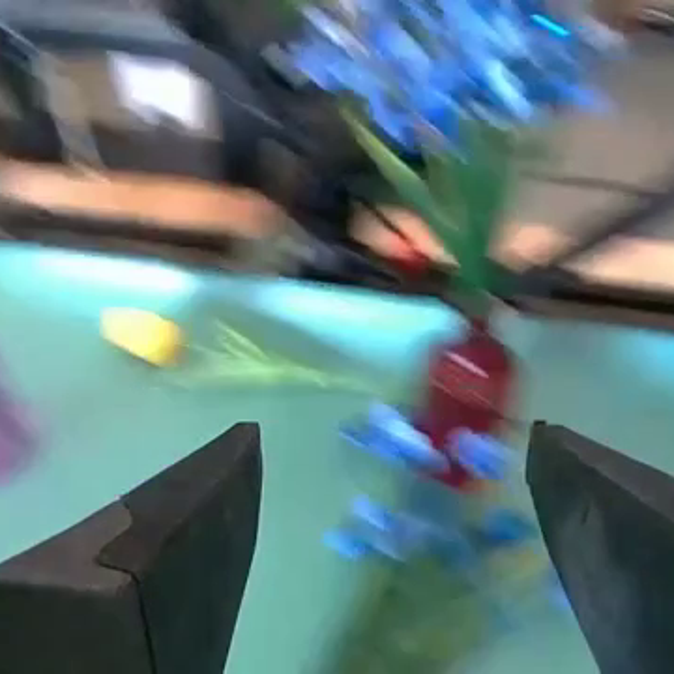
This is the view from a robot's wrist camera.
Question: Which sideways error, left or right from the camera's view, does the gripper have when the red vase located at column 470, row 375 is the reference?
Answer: Left

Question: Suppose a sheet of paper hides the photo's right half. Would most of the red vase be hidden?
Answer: Yes

